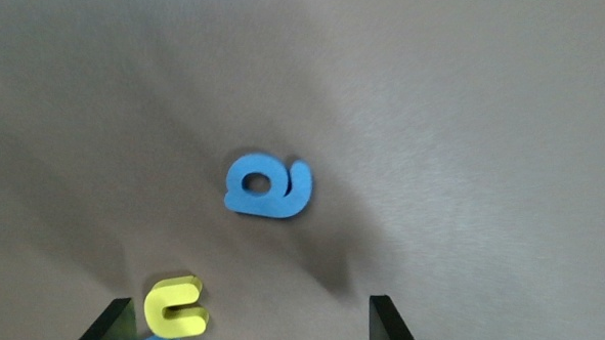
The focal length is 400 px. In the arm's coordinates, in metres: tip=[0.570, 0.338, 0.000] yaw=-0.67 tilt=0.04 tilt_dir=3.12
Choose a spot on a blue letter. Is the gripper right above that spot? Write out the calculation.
Blue letter: at (268, 186)
Going straight down, the gripper lands at: (254, 296)
Offset right in the picture: about 0.007 m
Offset up in the picture: about 0.048 m
Picture right, in the arm's axes = (cos(yaw), sin(yaw)) = (cos(-0.67), sin(-0.67)) = (0.784, -0.621)
Picture up, in the arm's axes = (-sin(yaw), cos(yaw)) = (0.621, 0.784)
Move = offset right * picture right + offset up * picture up = 0.007 * (0.784, -0.621) + 0.048 * (0.621, 0.784) = (0.035, 0.033) m
Target = tip + move = (0.570, 0.338) + (0.035, 0.033) = (0.605, 0.371) m
Distance to move = sqrt(0.035^2 + 0.033^2) = 0.048 m
Lined up (within 0.02 m)? 0.048 >= 0.02, so no
